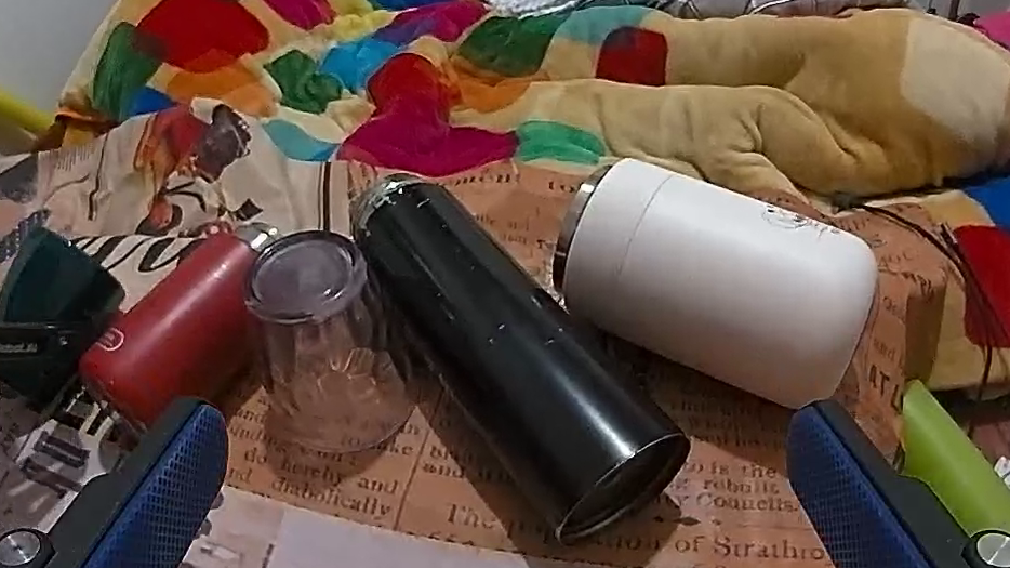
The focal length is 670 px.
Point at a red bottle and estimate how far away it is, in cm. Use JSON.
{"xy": [171, 328], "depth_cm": 29.4}
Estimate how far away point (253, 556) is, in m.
0.258
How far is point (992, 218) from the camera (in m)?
0.503
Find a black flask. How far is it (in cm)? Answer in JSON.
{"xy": [522, 360], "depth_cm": 26.3}
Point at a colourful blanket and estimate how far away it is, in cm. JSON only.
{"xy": [414, 47], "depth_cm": 82.8}
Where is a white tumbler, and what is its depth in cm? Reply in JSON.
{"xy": [722, 279], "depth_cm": 27.5}
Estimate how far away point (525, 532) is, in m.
0.265
